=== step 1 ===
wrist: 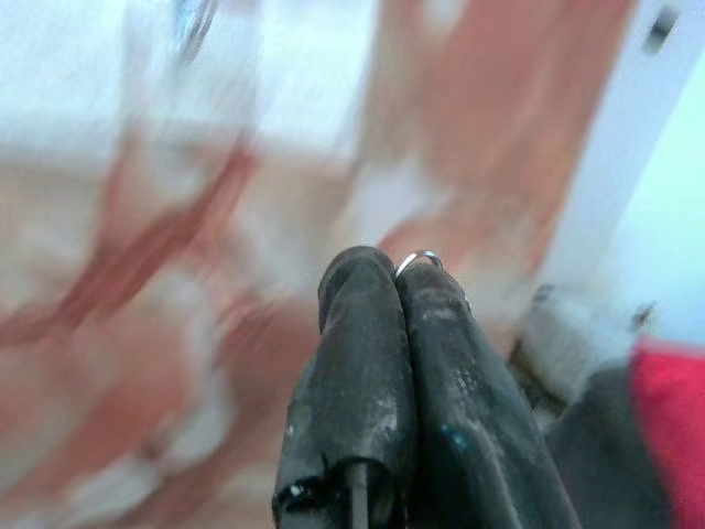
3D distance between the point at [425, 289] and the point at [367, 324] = 16 millimetres.
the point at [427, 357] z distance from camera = 60 millimetres.
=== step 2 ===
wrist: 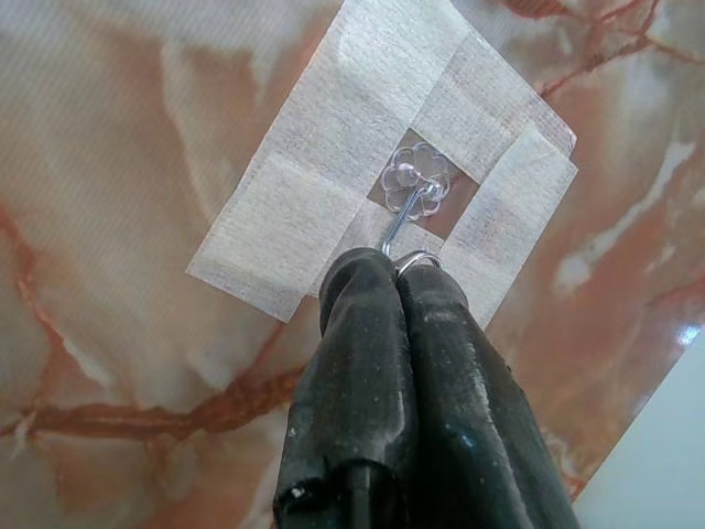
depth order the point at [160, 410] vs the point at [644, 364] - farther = The point at [644, 364].
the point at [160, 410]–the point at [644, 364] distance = 221 millimetres.
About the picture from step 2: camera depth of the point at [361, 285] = 80 millimetres.
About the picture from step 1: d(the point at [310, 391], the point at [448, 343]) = 21 millimetres.
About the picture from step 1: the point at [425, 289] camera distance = 75 millimetres.
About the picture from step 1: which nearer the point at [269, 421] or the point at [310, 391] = The point at [310, 391].
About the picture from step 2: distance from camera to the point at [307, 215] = 127 millimetres.
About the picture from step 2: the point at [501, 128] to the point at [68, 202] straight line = 123 millimetres.
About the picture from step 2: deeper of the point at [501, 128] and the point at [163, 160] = The point at [501, 128].
